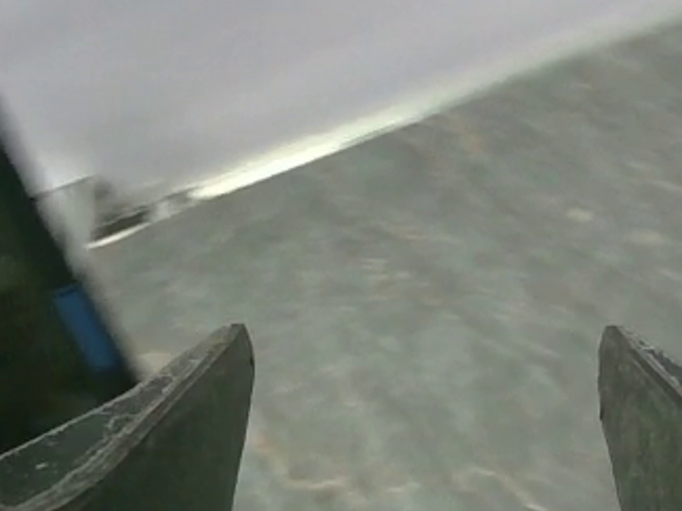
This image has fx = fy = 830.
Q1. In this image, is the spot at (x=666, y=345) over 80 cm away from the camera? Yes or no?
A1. no

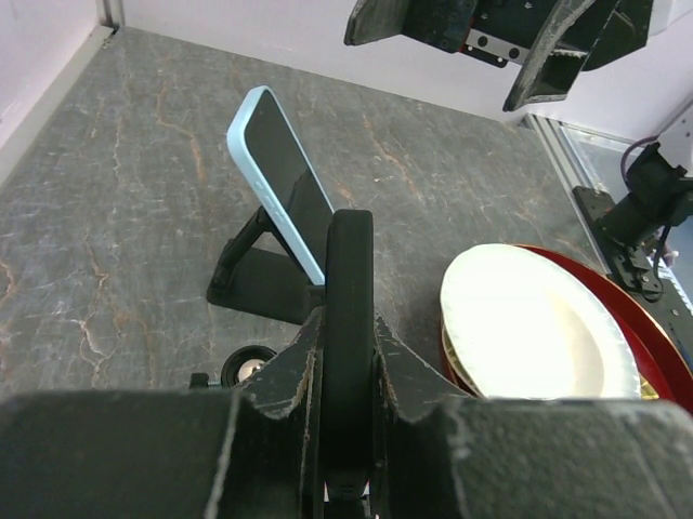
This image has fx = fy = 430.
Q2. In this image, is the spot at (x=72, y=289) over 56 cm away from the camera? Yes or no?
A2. no

